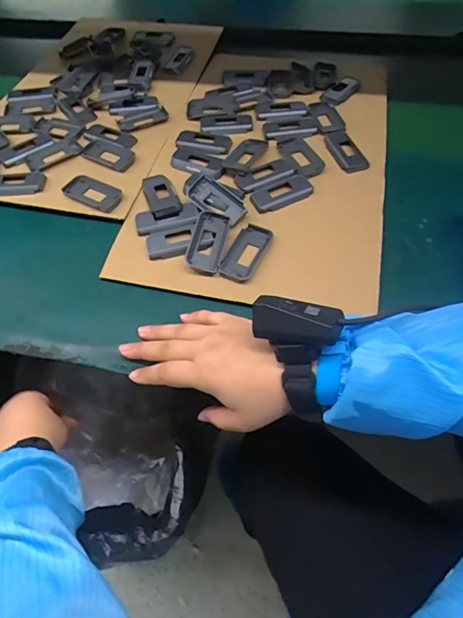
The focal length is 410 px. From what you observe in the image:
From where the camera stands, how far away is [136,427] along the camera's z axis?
0.624 metres

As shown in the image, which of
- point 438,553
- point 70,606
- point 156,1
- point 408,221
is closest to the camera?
point 70,606

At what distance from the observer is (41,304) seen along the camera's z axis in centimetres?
45.1

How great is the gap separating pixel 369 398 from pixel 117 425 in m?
0.428

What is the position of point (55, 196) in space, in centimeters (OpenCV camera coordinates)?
(-22.1, -14.2, 50.9)

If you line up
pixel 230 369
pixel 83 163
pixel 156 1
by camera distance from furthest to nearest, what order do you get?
1. pixel 156 1
2. pixel 83 163
3. pixel 230 369

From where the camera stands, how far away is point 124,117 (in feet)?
1.961

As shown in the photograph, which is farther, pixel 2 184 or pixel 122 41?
pixel 122 41

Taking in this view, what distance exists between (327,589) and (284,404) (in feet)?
0.685

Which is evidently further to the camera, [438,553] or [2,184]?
[2,184]

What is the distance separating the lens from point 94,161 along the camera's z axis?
21.20 inches

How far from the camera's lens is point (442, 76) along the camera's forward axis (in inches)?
27.00

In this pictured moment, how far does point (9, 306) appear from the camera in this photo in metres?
0.448

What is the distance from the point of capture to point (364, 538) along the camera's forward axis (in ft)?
1.388

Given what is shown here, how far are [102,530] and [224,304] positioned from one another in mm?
273

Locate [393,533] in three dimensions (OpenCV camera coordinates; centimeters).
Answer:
(16.2, 22.3, 42.8)

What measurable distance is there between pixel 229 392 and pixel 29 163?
0.422 meters

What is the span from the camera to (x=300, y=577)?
0.433 m

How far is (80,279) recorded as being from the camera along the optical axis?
462 mm

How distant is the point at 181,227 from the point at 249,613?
837mm

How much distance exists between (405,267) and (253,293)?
0.171 m

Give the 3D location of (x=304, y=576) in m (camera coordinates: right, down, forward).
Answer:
(0.073, 0.266, 0.430)

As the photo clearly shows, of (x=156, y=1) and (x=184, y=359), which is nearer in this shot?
(x=184, y=359)
